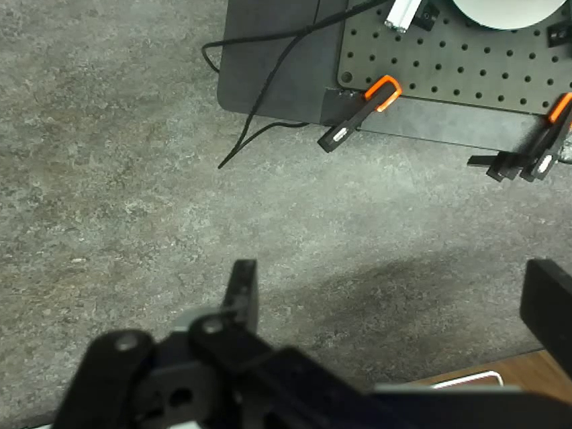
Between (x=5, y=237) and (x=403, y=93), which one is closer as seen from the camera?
(x=403, y=93)

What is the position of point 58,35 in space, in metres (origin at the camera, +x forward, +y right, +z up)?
(1.400, -0.642, 0.505)

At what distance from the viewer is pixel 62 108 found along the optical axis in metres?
1.429

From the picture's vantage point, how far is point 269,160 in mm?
1397

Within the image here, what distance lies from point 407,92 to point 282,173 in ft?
2.730

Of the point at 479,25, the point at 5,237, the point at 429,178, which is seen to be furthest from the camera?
the point at 5,237

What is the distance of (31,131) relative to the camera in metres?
1.445

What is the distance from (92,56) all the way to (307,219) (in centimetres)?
76.5

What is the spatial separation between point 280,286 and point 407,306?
368 mm

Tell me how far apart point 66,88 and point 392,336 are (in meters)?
1.173

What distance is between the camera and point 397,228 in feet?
4.501

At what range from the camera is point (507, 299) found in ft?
4.459

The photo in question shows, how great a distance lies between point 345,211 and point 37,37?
1001mm

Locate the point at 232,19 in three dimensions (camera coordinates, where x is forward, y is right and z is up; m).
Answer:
(0.585, -0.063, 0.231)

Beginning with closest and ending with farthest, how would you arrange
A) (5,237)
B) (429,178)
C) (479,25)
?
(479,25)
(429,178)
(5,237)

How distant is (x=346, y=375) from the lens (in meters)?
1.435

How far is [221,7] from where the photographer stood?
1.354 meters

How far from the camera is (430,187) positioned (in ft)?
4.416

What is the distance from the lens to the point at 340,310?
1.416 m

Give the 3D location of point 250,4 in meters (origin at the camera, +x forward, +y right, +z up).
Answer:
(0.582, -0.041, 0.248)

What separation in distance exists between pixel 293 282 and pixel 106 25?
897 mm

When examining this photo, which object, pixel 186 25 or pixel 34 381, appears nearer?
pixel 186 25

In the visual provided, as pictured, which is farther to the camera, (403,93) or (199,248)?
(199,248)
